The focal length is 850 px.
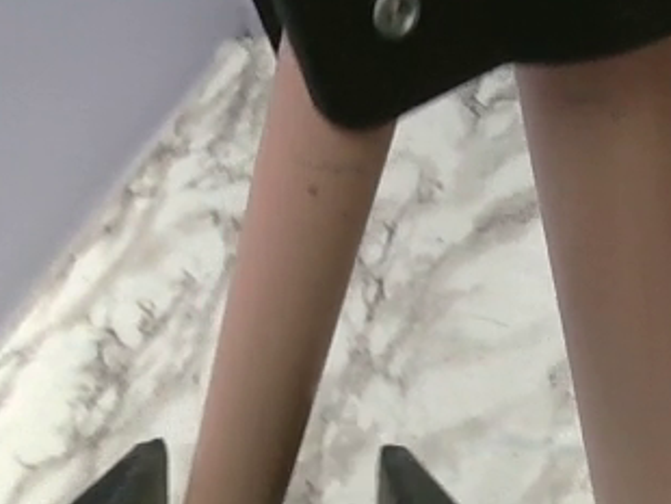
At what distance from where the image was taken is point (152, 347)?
46.2 cm

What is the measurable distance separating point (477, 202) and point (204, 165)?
20.8 cm

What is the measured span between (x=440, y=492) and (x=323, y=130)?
58mm

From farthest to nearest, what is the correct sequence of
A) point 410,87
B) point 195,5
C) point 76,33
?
point 195,5, point 76,33, point 410,87

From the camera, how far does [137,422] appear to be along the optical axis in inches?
16.56

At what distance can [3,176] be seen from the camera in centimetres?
53.8

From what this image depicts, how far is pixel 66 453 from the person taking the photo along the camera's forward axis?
0.421m

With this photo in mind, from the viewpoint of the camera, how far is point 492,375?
37.2cm

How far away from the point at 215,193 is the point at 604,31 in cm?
48.9

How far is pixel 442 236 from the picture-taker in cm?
45.2

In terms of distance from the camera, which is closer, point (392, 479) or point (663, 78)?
point (663, 78)

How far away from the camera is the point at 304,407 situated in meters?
0.100

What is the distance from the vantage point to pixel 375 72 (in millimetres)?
79

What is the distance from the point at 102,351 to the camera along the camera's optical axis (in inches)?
18.58

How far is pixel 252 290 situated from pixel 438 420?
28.3 centimetres

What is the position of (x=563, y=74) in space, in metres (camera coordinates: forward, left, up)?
(0.096, -0.025, 0.019)

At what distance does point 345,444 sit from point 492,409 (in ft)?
0.216

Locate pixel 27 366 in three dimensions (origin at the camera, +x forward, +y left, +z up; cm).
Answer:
(48.5, 18.0, -6.7)

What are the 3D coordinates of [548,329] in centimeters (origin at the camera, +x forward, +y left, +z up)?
(38.1, -9.5, -3.5)

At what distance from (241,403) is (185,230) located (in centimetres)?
44.8

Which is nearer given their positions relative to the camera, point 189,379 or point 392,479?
point 392,479

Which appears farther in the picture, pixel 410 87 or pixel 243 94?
pixel 243 94

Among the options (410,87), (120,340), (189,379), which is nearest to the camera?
(410,87)
